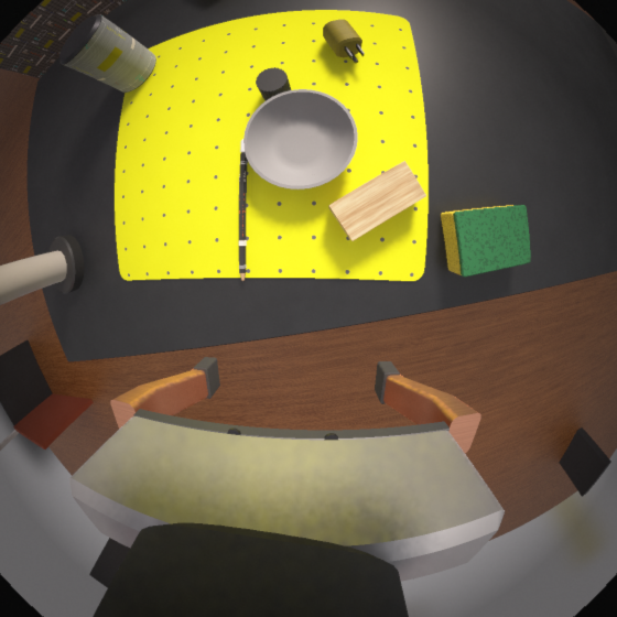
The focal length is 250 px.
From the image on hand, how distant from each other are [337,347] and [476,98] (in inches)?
36.10

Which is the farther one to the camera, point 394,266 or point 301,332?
point 301,332

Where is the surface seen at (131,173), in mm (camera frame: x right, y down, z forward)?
(-214, -164, 223)

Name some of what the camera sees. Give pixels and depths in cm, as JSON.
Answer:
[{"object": "bowl", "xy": [300, 139], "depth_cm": 20.4}, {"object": "block", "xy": [377, 201], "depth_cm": 19.7}, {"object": "pencil", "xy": [242, 212], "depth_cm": 22.7}, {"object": "charger", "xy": [343, 39], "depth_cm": 13.9}, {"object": "sponge", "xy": [486, 239], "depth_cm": 19.2}, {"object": "cap", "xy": [272, 83], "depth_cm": 16.5}]

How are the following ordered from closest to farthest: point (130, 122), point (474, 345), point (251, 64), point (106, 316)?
1. point (251, 64)
2. point (130, 122)
3. point (106, 316)
4. point (474, 345)

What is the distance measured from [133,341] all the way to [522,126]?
0.589 metres

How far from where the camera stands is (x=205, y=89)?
0.621 feet

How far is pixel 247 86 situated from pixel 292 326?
271 millimetres

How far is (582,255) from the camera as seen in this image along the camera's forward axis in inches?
8.14

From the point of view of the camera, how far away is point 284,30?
15.9 centimetres

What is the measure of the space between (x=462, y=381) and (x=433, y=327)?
35.6 cm

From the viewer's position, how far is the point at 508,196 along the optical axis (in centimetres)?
20.4

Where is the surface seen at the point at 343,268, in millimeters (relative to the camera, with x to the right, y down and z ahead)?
(34, -40, 245)

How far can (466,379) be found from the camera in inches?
39.65

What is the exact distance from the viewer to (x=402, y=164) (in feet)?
0.604

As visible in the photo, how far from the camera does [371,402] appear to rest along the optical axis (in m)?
1.072

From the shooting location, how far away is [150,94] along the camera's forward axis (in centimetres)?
18.8
